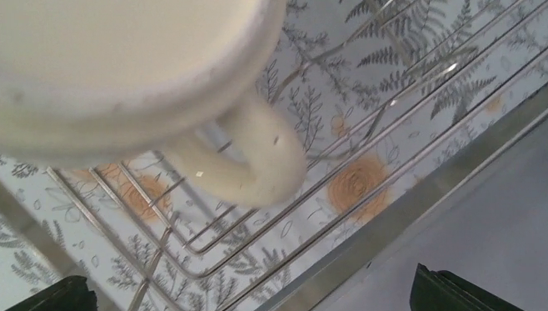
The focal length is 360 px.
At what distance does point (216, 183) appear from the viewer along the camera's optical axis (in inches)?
4.87

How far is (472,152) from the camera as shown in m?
0.273

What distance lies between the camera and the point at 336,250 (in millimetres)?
251

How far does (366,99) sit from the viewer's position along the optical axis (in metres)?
0.248

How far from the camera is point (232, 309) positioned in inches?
9.24

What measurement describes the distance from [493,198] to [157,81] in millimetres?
300

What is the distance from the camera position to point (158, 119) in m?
0.073

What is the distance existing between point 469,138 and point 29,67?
28.1cm

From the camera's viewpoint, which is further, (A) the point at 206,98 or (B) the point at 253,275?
(B) the point at 253,275

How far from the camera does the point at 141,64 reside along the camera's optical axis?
0.234 feet

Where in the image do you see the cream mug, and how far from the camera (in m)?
(91,47), 0.068 m

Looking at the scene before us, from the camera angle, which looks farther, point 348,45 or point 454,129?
point 454,129

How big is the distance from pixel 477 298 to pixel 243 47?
0.245ft

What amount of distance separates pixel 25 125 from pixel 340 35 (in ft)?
0.698

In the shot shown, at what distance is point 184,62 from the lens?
75mm

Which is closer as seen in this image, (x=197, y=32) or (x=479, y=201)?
(x=197, y=32)

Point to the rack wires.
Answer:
(195,252)

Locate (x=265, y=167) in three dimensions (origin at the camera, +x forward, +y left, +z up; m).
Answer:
(0.100, 0.003, -0.003)

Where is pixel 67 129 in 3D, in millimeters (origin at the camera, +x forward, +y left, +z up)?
(64, 38, 5)
